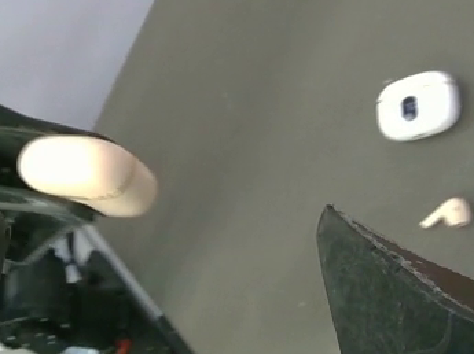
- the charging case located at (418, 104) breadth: 5.2 centimetres
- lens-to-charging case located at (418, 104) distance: 36.4 centimetres
